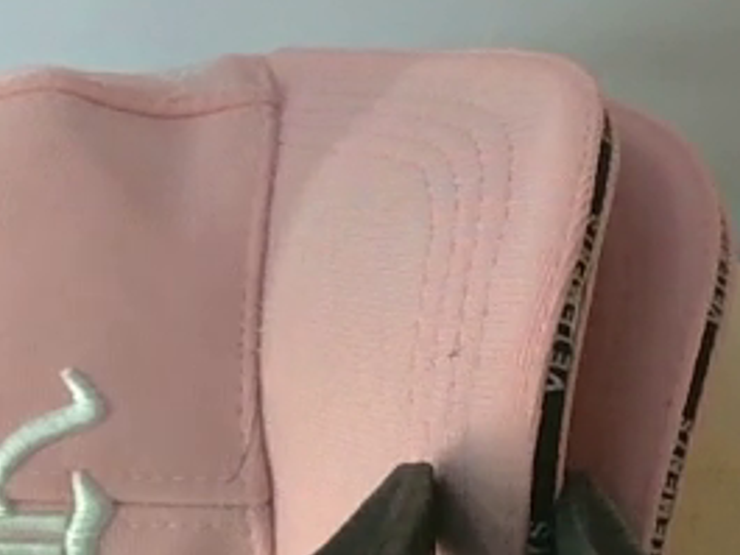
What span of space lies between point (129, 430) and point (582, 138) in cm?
9.7

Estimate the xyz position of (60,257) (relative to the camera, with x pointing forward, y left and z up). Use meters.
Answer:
(0.205, 0.054, 0.003)

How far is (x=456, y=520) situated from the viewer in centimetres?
14.2

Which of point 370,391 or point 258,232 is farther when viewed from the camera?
point 258,232

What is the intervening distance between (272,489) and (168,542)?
0.071ft

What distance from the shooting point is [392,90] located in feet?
0.664

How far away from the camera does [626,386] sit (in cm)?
14.3

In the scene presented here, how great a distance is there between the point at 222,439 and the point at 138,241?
1.58 inches

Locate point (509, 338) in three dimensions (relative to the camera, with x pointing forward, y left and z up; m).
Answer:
(0.139, -0.018, -0.008)

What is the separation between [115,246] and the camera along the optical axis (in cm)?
20.6

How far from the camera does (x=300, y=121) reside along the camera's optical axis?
0.217 meters

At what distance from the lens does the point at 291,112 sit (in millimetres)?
221

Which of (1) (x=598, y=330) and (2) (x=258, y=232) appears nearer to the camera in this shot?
(1) (x=598, y=330)

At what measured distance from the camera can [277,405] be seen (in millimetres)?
189

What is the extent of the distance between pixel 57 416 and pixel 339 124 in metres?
0.072

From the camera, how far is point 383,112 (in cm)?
19.8

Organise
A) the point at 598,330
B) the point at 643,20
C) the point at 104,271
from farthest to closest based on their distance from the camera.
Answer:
1. the point at 643,20
2. the point at 104,271
3. the point at 598,330

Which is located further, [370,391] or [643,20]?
[643,20]

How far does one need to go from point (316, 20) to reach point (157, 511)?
0.470 meters

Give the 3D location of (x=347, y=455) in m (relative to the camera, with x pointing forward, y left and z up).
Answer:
(0.168, 0.003, -0.028)

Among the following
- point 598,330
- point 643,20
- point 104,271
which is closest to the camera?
point 598,330

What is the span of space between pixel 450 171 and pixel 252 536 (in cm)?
7.6

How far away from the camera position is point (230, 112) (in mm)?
226
